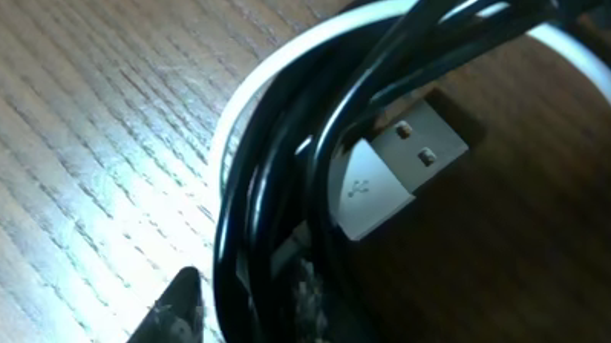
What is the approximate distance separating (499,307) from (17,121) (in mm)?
109

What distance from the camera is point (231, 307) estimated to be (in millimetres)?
95

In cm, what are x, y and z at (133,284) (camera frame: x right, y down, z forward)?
(-3.9, 2.6, 11.1)

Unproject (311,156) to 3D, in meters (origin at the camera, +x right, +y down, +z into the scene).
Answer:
(0.001, -0.003, 0.087)

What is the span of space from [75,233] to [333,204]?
0.061 meters

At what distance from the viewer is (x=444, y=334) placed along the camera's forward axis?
4.08 inches

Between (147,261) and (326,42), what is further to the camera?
(147,261)

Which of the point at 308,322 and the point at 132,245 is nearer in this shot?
the point at 308,322

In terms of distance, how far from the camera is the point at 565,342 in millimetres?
101

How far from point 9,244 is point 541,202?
0.116 m

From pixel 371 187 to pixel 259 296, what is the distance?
0.095ft

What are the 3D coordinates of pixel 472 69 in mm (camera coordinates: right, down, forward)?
(30, -19, 93)

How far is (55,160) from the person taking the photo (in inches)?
4.22

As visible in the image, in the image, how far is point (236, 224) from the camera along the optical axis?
0.092 metres

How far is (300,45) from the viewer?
8.8 cm

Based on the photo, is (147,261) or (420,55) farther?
(147,261)

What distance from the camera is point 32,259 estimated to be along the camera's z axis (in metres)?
0.113

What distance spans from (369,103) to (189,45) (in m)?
0.040

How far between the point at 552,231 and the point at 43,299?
111 millimetres

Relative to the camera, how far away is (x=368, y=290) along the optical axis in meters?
0.104

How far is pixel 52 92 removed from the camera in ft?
0.342
